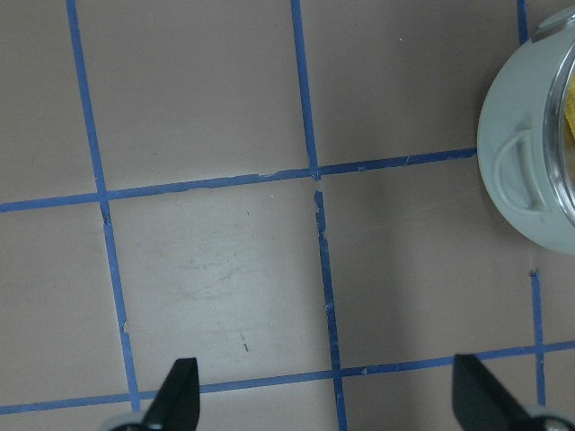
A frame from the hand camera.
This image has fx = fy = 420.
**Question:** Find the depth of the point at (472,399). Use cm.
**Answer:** 12.9 cm

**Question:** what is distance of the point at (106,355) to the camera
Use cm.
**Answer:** 48.5 cm

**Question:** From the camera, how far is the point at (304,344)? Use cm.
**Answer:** 48.5 cm

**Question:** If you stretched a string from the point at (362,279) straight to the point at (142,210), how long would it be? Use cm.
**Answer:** 26.1 cm

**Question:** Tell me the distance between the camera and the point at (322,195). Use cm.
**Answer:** 46.5 cm

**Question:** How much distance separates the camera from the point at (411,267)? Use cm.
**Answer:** 47.6 cm

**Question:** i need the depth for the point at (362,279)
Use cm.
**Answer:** 47.7 cm

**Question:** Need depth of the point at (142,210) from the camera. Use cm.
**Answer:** 46.6 cm

